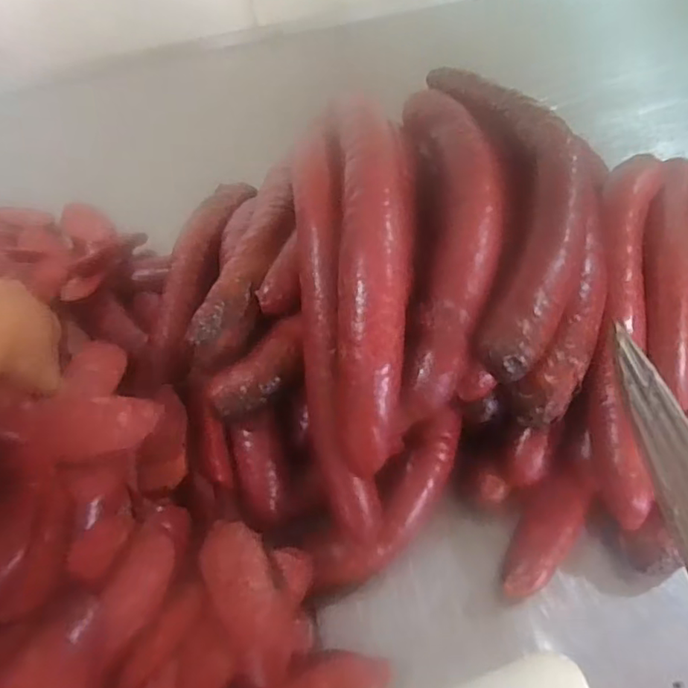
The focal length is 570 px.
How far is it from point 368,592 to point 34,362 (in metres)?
0.26

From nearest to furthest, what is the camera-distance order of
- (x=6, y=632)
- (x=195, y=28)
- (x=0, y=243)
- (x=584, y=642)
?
(x=6, y=632) → (x=584, y=642) → (x=0, y=243) → (x=195, y=28)

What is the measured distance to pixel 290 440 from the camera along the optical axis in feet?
1.29

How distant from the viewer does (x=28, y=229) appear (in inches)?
22.71

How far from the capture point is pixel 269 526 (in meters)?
0.38

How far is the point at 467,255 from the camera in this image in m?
0.33

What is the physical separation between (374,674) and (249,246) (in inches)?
10.94

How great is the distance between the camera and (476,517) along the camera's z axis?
1.395 ft

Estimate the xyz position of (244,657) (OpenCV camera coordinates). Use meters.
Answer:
(-0.054, 0.171, 0.338)

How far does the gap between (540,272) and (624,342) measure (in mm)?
82

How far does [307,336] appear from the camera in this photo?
1.129 feet

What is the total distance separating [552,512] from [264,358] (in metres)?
0.22

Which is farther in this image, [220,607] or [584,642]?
[584,642]

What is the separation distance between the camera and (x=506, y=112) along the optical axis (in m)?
0.40

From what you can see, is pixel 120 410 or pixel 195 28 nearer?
pixel 120 410

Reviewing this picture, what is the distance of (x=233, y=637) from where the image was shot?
0.34 m

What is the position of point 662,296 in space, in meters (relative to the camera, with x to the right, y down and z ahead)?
(0.224, -0.034, 0.390)

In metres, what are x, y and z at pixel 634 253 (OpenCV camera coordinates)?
(0.215, -0.067, 0.407)

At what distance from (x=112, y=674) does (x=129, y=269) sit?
327 mm

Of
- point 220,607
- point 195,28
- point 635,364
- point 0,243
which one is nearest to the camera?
point 635,364

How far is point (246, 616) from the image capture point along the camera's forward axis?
1.112 feet

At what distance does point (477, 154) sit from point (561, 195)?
6.6cm
